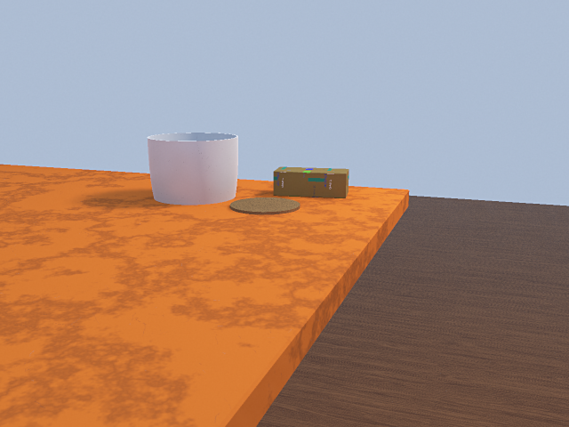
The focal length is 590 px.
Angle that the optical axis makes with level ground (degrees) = 13
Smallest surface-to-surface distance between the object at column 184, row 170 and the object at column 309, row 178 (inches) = 2.1
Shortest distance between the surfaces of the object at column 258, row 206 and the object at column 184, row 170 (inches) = 0.8
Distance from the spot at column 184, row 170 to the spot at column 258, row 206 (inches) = 4.6
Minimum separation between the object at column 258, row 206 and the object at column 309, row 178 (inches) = 1.3
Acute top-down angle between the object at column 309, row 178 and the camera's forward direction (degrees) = 79
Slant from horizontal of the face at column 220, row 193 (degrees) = 83
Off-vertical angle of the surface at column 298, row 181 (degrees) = 0
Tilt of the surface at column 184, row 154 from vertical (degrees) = 1
